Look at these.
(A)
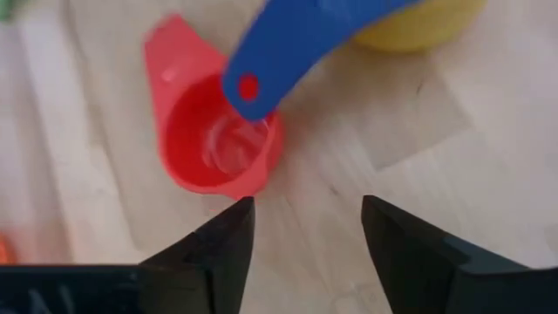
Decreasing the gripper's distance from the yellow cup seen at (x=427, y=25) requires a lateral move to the right.
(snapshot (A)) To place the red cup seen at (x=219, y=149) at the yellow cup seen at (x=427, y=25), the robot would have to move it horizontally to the right in the image.
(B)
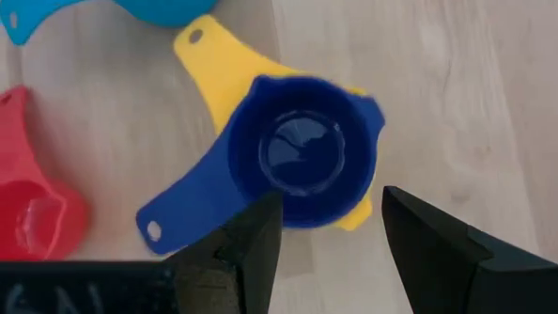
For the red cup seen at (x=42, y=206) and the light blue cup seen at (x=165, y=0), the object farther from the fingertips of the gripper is the red cup.
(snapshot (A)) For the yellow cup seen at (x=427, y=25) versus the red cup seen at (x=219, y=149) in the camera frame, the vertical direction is up.
